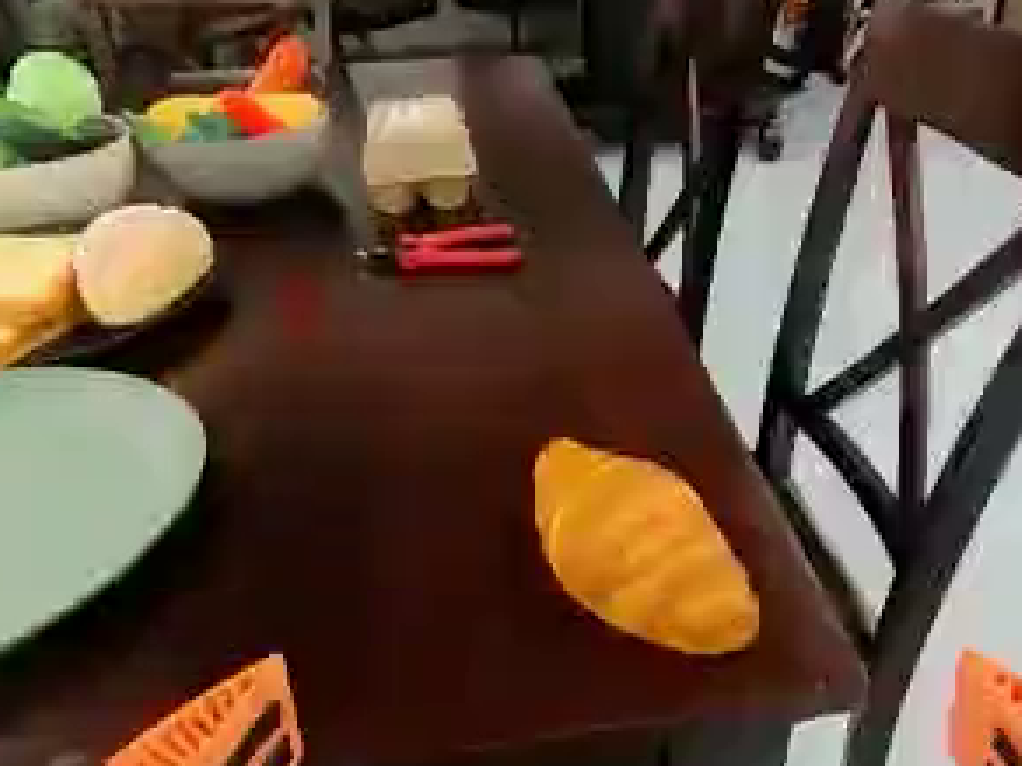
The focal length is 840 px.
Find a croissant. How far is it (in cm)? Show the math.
Position in the image: (635, 543)
Edge pixels: (610, 620), (680, 479)
Size in the image = √((680 - 610)² + (620 - 479)²) = 157 px
True size ≈ 6.5 cm
Depth = focal length × true size / size in the image = 840 × 6.5 / 157 = 34.8 cm
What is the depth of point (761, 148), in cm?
321.3
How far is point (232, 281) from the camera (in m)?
0.61
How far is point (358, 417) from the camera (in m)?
0.47
